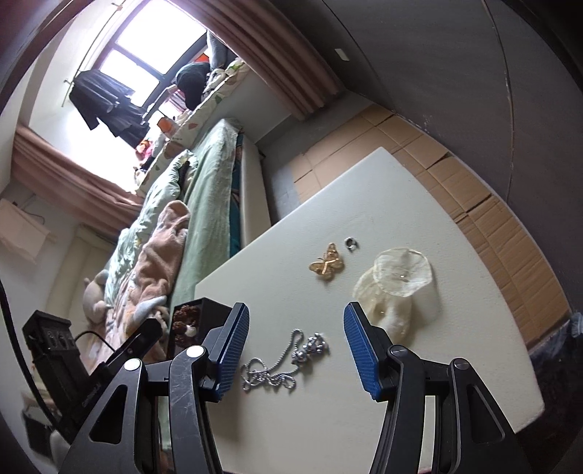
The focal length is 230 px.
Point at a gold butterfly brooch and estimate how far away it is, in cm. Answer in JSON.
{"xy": [327, 265], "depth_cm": 25.0}
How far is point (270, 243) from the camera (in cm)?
34.3
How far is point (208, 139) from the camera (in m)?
1.208
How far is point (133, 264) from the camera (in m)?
0.902
